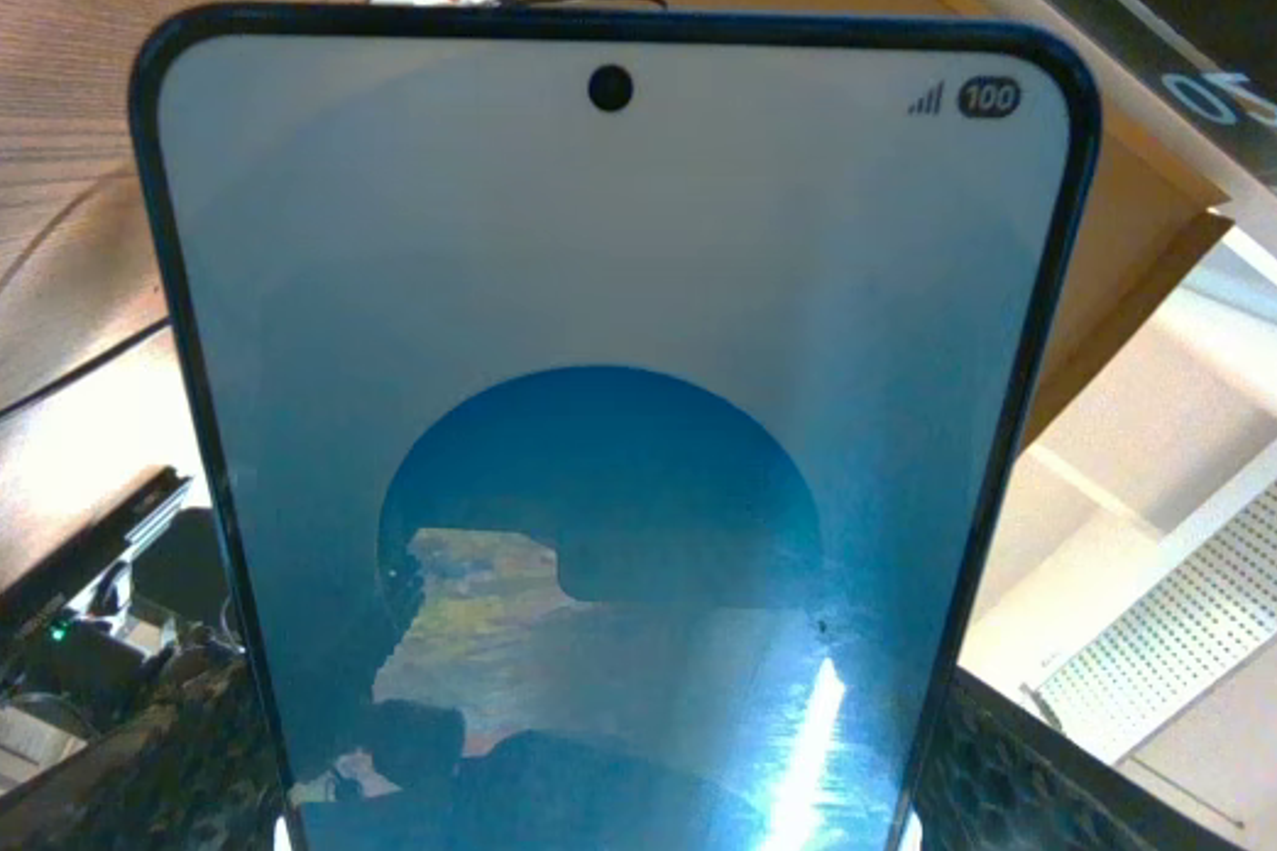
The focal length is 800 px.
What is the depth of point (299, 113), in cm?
6.3
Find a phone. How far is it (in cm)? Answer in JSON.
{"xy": [617, 265], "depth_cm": 6.8}
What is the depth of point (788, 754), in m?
0.090
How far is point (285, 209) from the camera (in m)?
0.066
